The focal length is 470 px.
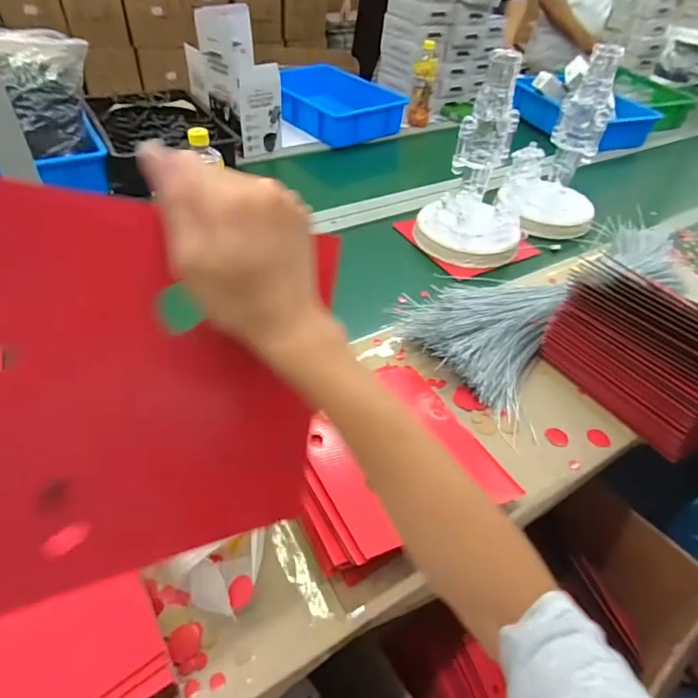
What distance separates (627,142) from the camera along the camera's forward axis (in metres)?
1.46

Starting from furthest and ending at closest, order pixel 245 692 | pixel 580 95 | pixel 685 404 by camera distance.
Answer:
1. pixel 580 95
2. pixel 685 404
3. pixel 245 692

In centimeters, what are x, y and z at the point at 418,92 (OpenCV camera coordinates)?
(20.8, -76.4, 139.6)

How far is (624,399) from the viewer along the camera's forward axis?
0.62 m

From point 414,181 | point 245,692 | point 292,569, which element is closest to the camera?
point 245,692

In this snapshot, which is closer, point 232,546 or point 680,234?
point 232,546

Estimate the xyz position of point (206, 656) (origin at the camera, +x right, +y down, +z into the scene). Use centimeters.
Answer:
(-12.6, 27.3, 41.7)

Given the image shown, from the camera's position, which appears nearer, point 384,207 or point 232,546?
point 232,546

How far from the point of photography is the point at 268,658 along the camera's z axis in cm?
41.6

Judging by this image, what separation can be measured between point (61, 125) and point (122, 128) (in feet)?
0.47

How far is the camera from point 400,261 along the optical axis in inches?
40.59

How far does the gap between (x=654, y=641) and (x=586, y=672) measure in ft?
2.62

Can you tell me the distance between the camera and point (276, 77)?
110.9 cm

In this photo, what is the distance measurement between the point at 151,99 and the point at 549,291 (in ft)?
3.64

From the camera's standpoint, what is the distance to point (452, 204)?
2.861 feet

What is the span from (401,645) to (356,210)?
79.5 cm

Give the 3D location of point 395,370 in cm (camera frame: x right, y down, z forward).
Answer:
(6.7, 3.1, 67.0)

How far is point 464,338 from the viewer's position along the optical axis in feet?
2.18

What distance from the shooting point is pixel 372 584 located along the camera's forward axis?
467 millimetres

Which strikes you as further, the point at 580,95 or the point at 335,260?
the point at 580,95

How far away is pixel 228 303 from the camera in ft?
0.81

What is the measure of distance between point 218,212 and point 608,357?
581 millimetres

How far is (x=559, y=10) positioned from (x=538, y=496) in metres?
2.45
